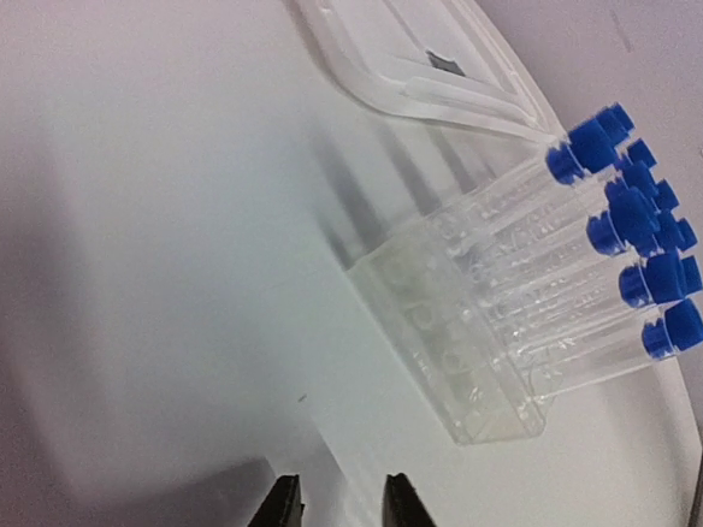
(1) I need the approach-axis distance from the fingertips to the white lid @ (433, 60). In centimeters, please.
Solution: 20.8 cm
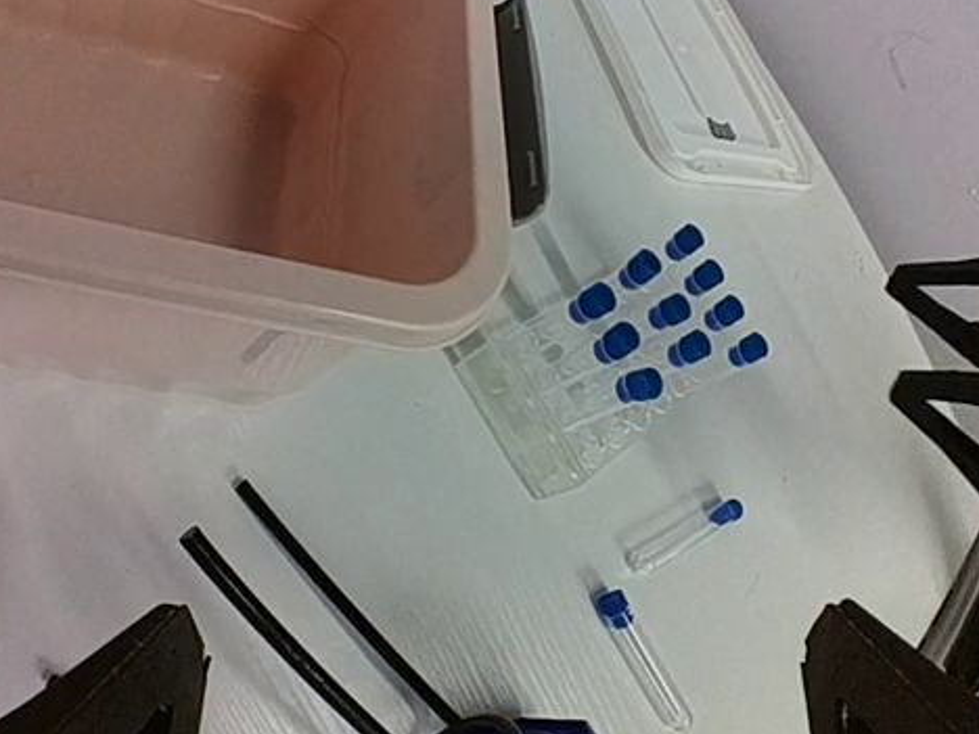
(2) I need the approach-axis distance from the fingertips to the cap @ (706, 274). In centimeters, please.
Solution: 23.7 cm
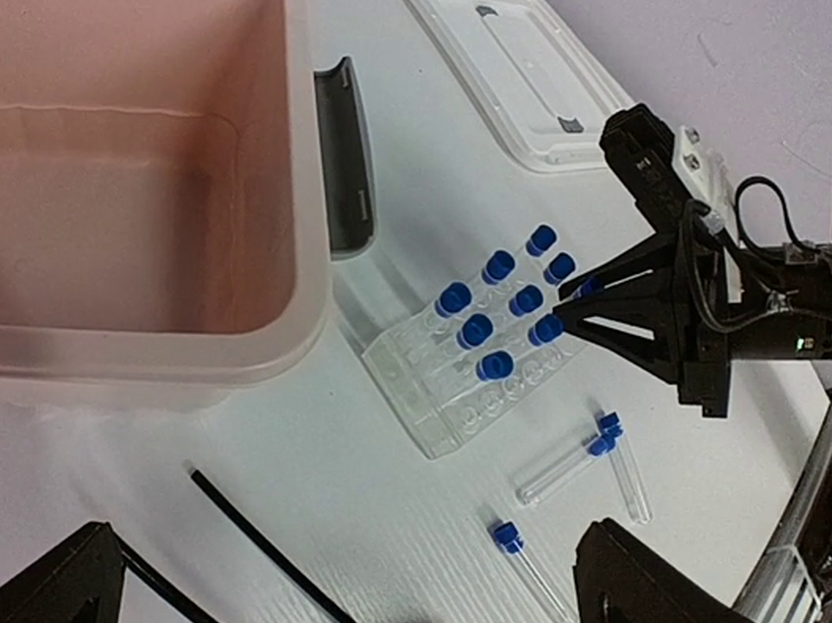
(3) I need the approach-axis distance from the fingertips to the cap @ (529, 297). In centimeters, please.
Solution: 17.4 cm
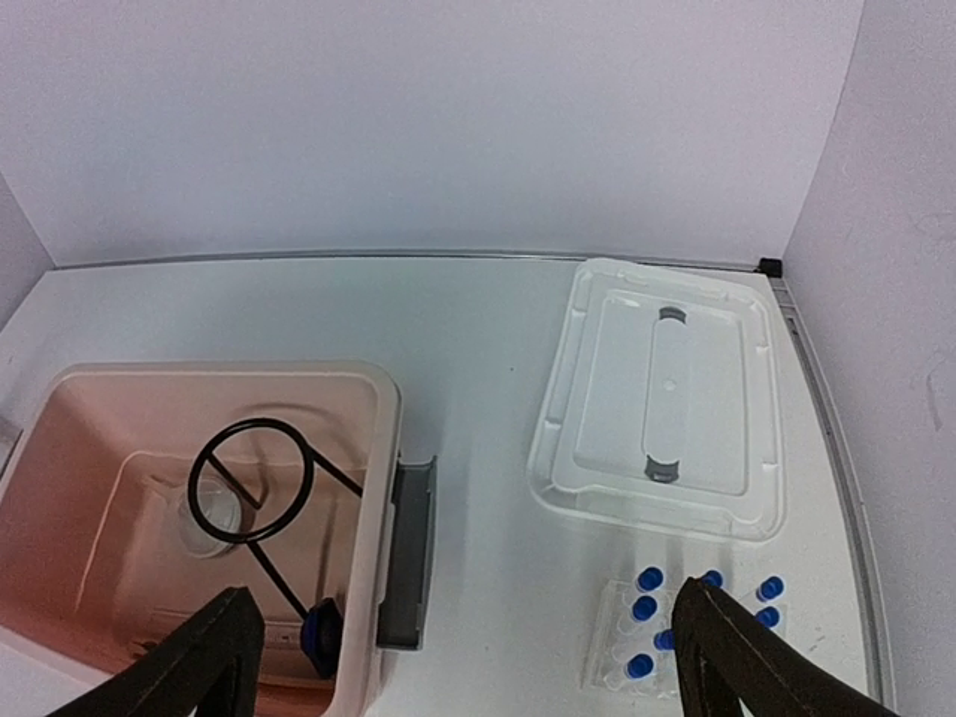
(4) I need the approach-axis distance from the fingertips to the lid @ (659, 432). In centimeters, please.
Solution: 28.1 cm
